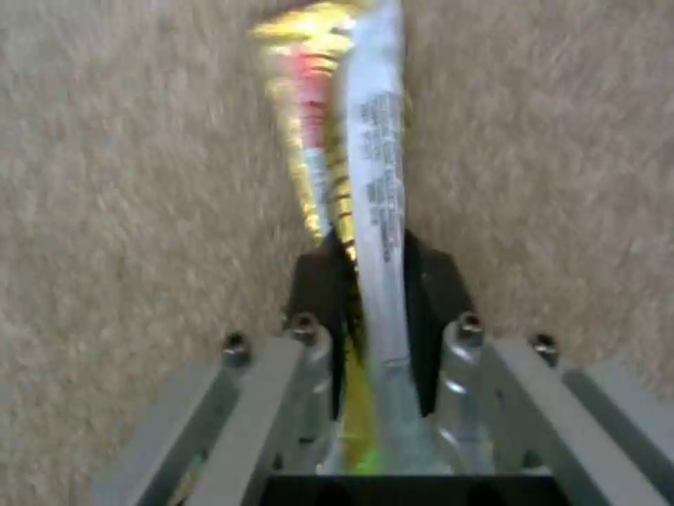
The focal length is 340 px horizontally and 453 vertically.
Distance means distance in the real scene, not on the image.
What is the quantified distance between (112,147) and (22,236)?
40 millimetres

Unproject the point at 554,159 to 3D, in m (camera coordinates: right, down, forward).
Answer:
(0.087, -0.028, 0.137)

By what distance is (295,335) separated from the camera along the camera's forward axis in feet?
0.278

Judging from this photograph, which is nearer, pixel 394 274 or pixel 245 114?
pixel 394 274

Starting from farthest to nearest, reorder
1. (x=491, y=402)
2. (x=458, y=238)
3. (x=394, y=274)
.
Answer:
1. (x=458, y=238)
2. (x=394, y=274)
3. (x=491, y=402)

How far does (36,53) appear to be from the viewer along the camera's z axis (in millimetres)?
137

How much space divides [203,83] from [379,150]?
0.076 metres

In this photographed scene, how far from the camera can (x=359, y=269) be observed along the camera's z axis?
11.1cm

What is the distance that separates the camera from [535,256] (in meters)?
0.131

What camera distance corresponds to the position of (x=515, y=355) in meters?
0.074

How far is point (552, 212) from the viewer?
134mm

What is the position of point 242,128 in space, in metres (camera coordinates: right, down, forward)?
(-0.037, -0.037, 0.134)

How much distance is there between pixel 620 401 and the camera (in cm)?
6.5

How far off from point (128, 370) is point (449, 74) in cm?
14.9

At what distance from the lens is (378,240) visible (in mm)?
111

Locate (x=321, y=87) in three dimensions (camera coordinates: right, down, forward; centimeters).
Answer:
(-0.5, -4.3, 11.7)

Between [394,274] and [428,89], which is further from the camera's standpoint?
[428,89]

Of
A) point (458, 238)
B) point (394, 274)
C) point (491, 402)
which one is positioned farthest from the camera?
point (458, 238)

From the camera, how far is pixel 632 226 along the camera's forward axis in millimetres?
134

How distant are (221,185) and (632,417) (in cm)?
12.7

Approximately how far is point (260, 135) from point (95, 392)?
3.55 inches
